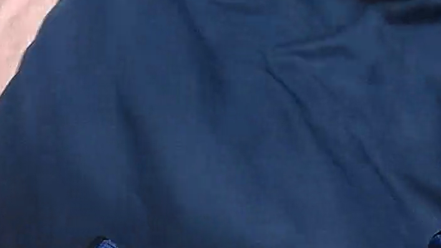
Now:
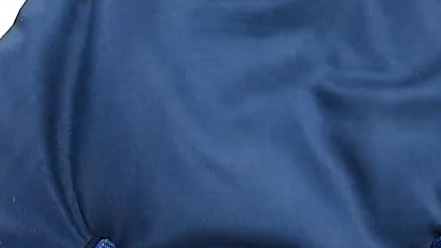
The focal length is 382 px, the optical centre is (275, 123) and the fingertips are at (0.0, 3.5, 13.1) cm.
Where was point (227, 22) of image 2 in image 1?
[201, 40]
